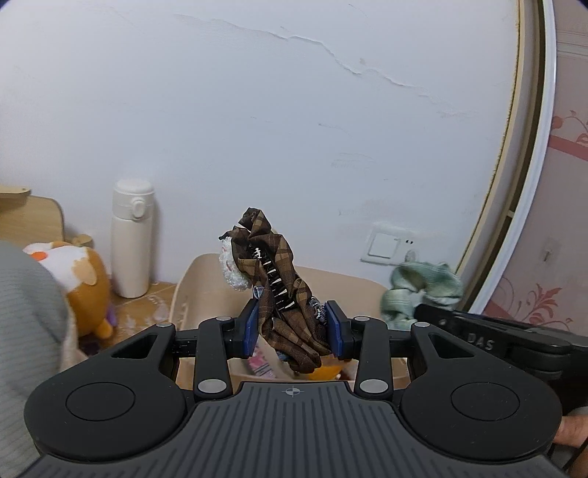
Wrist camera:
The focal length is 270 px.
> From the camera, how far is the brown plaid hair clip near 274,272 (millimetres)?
150 millimetres
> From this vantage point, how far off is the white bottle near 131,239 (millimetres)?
345 millimetres
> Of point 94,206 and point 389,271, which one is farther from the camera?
Point 389,271
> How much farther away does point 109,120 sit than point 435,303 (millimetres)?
117 millimetres
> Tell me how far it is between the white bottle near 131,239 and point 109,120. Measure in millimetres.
190 millimetres
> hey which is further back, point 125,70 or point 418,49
Point 418,49
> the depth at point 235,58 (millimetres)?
345 millimetres
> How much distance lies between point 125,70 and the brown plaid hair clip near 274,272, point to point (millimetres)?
393 millimetres
